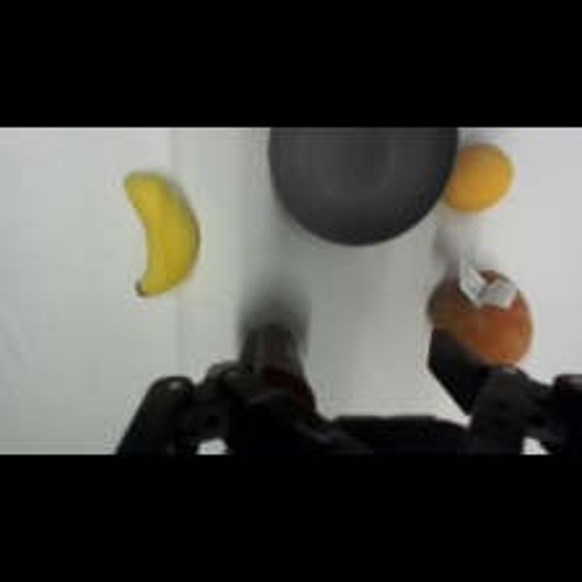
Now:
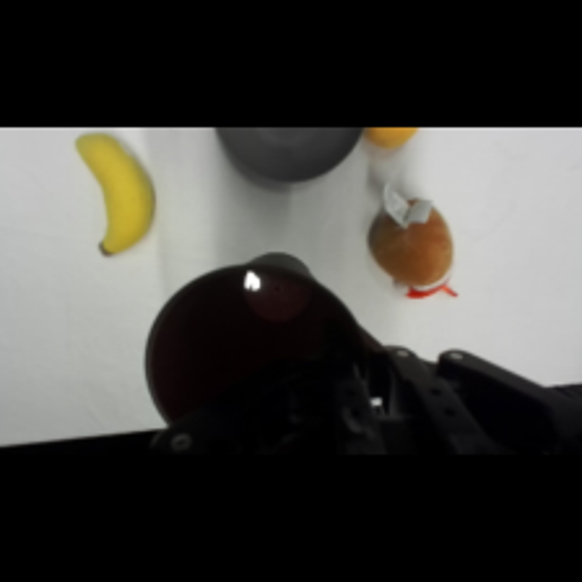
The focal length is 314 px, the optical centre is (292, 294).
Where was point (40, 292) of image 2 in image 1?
[69, 326]
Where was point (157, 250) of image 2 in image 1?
[193, 296]
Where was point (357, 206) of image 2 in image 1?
[418, 270]
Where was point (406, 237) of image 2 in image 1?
[479, 317]
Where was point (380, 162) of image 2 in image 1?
[451, 225]
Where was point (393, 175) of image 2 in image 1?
[465, 240]
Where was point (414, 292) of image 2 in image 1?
hidden
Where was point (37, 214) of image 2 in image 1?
[78, 248]
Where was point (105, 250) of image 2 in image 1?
[140, 290]
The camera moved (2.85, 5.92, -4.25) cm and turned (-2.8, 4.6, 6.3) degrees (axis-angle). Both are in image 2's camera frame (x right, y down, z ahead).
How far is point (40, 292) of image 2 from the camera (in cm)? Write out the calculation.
Same point in image 1: (69, 326)
Lens distortion: small
With the camera's turn undone = (69, 326) rotated by (2.8, -4.6, -6.3) degrees = (35, 339)
Shift in y = 339 − 292 = 47 px
Pixels from centre = 339 − 294 = 45 px
Depth = (focal length × move down − pixels from centre × move ahead) ÷ shift = (314 × 5.92 − 45 × (-4.25)) ÷ 47 = (1858.88 − (-191.25)) ÷ 47 = 2050.13 ÷ 47 = 43.6 cm
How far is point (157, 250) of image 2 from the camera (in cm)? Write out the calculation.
Same point in image 1: (193, 296)
Lens distortion: small
With the camera's turn undone = (193, 296) rotated by (2.8, -4.6, -6.3) degrees = (165, 293)
Shift in y = 293 − 250 = 43 px
Pixels from centre = 293 − 294 = -1 px
Depth = (focal length × move down − pixels from centre × move ahead) ÷ shift = (314 × 5.92 − (-1) × (-4.25)) ÷ 43 = (1858.88 − 4.25) ÷ 43 = 1854.63 ÷ 43 = 43.1 cm
